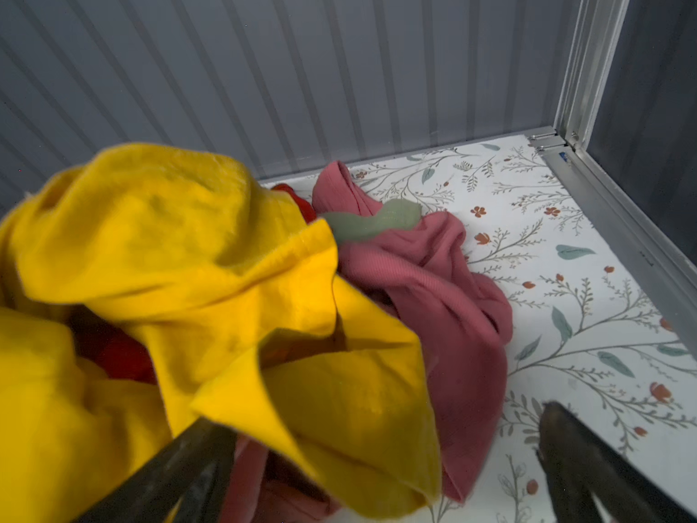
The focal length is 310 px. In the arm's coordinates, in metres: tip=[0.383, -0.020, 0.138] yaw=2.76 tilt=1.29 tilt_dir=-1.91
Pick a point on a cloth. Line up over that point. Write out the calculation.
Cloth: pixel (408, 268)
Where the gripper would land: (416, 504)
Gap right in the image ≈ 0.008 m (as if seen from straight overhead; perspective puts the point's pixel left of the landing spot)
Gap up in the image ≈ 0.095 m
Image right, in the arm's axes = (cos(yaw), sin(yaw)) = (cos(2.76), sin(2.76)) = (-0.928, 0.372)
Image up, in the arm's axes = (-sin(yaw), cos(yaw)) = (-0.372, -0.928)
Move = gap right * image right + gap up * image up = 0.008 * (-0.928, 0.372) + 0.095 * (-0.372, -0.928) = (-0.043, -0.085) m
Target = tip + move = (0.383, -0.020) + (-0.043, -0.085) = (0.340, -0.105) m
Distance to move = sqrt((-0.043)^2 + (-0.085)^2) = 0.095 m
Lined up before the move (within 0.02 m)? 0.095 >= 0.02, so no
